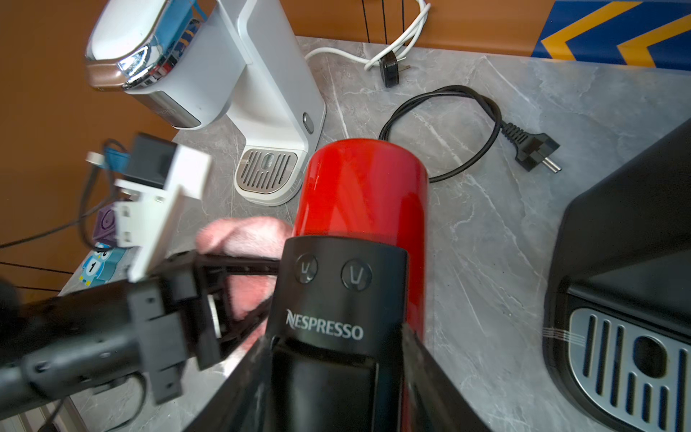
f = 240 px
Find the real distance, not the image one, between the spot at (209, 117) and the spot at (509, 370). 37.1 centimeters
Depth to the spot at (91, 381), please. 14.3 centimeters
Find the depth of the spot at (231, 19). 22.7 centimeters
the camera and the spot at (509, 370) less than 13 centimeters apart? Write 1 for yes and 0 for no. 0
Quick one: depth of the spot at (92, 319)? 14.1 centimeters
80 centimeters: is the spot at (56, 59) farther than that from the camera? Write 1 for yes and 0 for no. 0
